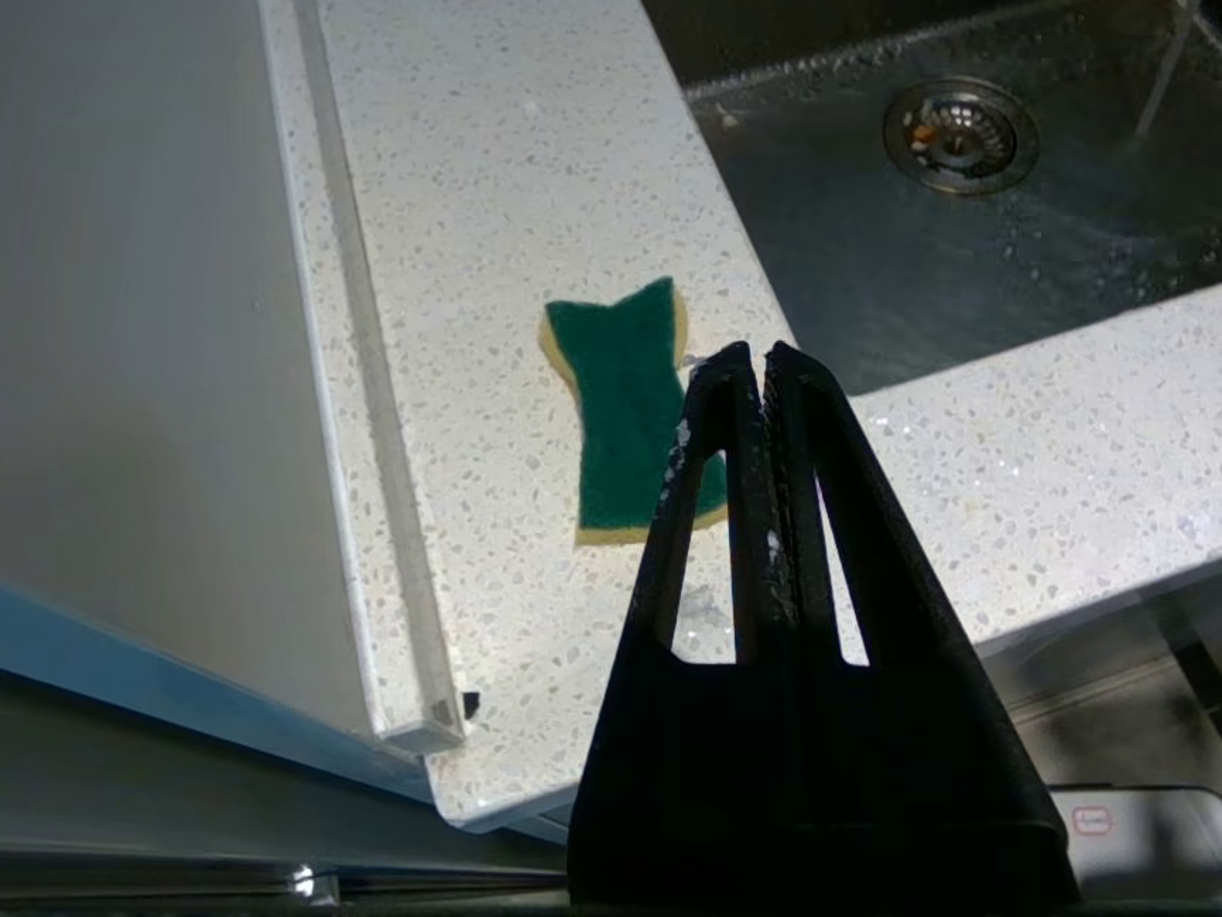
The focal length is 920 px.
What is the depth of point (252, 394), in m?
0.287
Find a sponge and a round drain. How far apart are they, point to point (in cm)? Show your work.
Sponge: at (613, 346), depth ≈ 35.1 cm
Round drain: at (958, 130), depth ≈ 71.1 cm
Gap across the image ≈ 31.0 cm
Depth gap = 71.1 - 35.1 = 36.0 cm
Total distance = √(gap across the image² + depth gap²) = √(31.0² + 36.0²) = 47.5 cm
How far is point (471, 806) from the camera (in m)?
0.280
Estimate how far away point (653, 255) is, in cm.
37.1
